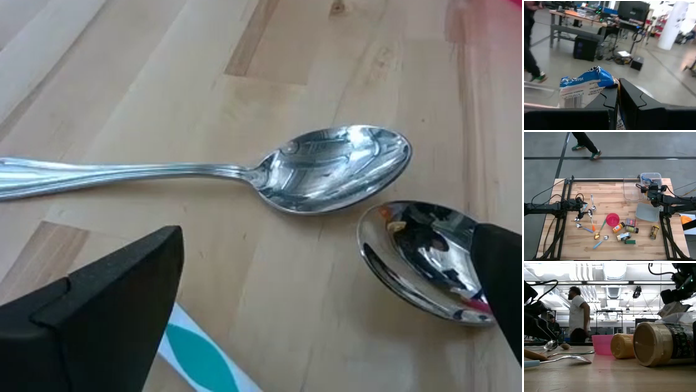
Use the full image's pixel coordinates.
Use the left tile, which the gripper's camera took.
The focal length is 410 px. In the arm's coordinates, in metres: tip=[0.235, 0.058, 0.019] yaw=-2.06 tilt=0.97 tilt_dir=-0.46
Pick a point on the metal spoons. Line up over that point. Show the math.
Metal spoons: pixel (300, 172)
Spot straight below the gripper: (325, 289)
Offset right in the image ≈ -0.007 m
Offset up in the image ≈ 0.041 m
Image right, in the arm's axes = (cos(yaw), sin(yaw)) = (cos(-2.06), sin(-2.06)) = (-0.470, -0.883)
Image up, in the arm's axes = (-sin(yaw), cos(yaw)) = (0.883, -0.470)
Move = offset right × image right + offset up × image up = -0.007 × (-0.470, -0.883) + 0.041 × (0.883, -0.470) = (0.039, -0.013) m
Goal = tip + move = (0.235, 0.058) + (0.039, -0.013) = (0.274, 0.045) m
Distance to move = √(0.039² + (-0.013)²) = 0.041 m
Lined up to begin with (within 0.02 m)? 0.041 ≥ 0.02, so no
